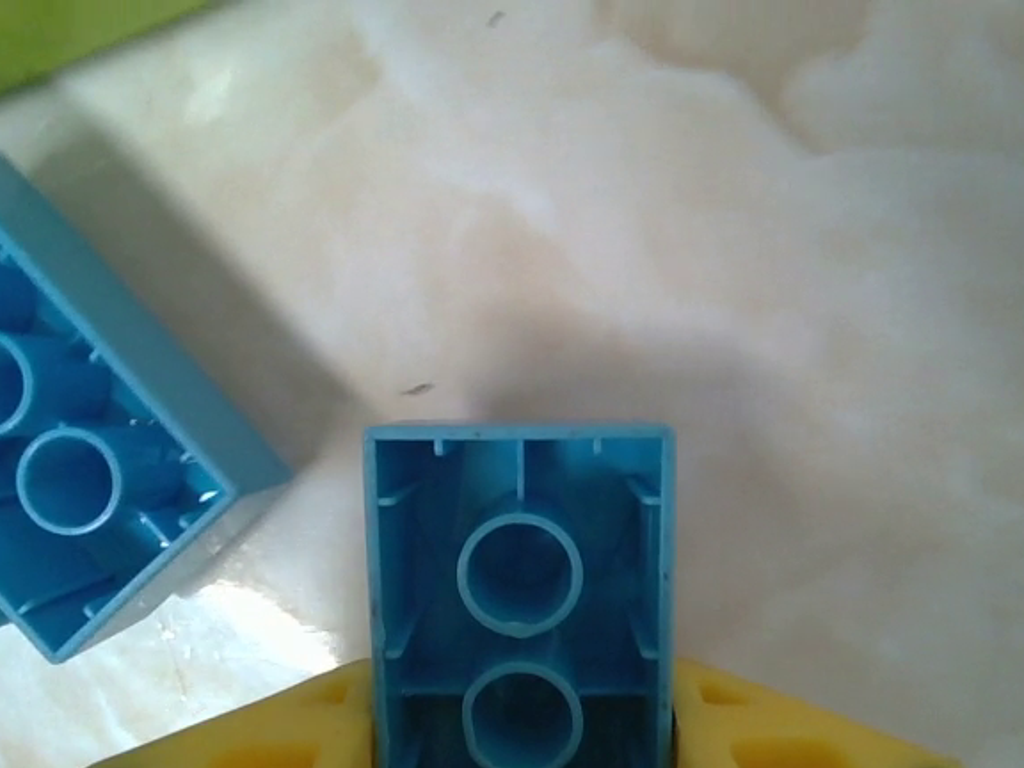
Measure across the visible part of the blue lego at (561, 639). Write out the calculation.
Real size ≈ 3.2 cm
Opposite edges: (374, 639), (671, 639)
Apparent size = 671 - 374 = 297 px
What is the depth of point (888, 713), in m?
0.103
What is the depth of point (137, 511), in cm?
9.2
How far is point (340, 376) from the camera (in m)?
0.105
